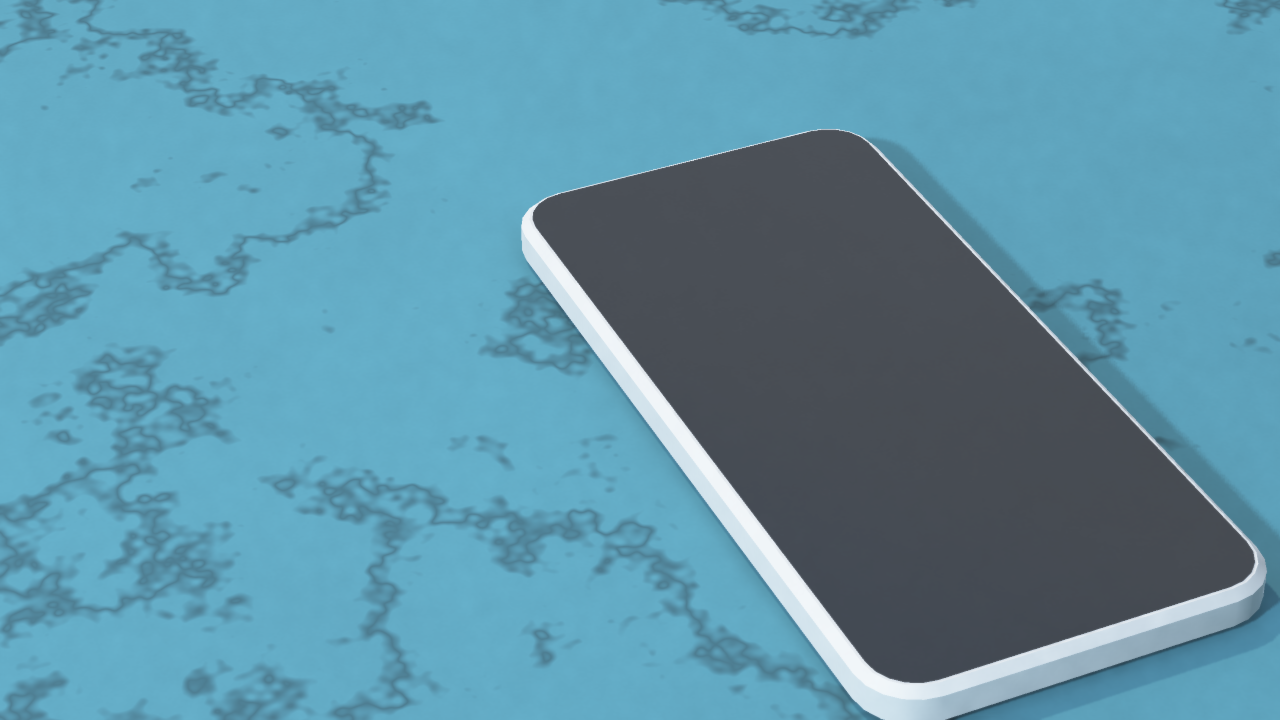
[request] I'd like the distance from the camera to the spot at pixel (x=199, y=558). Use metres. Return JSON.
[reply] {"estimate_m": 0.501}
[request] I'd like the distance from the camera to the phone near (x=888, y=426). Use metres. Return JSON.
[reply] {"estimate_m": 0.515}
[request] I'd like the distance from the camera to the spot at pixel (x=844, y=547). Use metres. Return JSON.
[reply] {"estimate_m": 0.490}
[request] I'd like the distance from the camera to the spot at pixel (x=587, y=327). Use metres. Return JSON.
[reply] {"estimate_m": 0.543}
